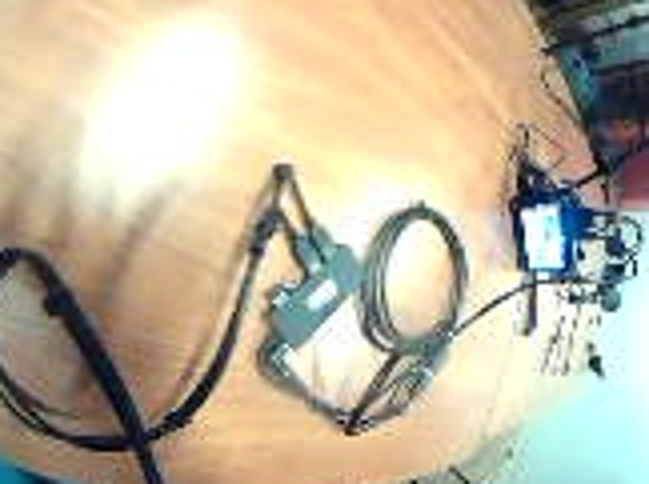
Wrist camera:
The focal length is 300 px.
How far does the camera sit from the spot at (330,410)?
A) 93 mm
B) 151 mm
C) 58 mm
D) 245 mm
D) 245 mm
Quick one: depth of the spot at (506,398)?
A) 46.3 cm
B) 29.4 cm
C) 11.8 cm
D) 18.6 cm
A) 46.3 cm
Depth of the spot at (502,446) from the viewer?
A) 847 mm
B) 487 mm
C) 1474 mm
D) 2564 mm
B) 487 mm
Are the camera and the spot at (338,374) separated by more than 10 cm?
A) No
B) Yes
B) Yes
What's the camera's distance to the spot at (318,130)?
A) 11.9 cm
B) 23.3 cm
B) 23.3 cm
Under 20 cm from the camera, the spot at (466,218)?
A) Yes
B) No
B) No
